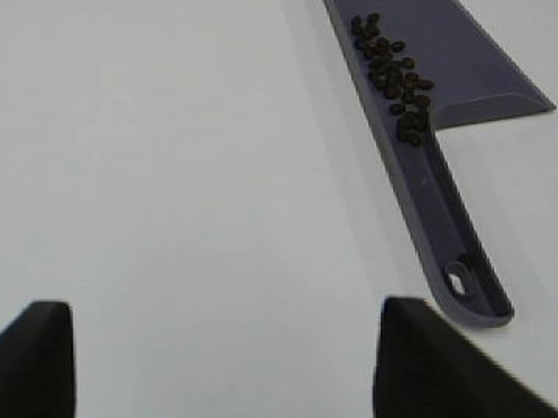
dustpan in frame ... Yes
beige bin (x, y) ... Not found
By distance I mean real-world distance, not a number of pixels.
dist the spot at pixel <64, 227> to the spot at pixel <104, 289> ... 5.1 cm
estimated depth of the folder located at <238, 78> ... Not found
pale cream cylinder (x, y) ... Can't see any pale cream cylinder
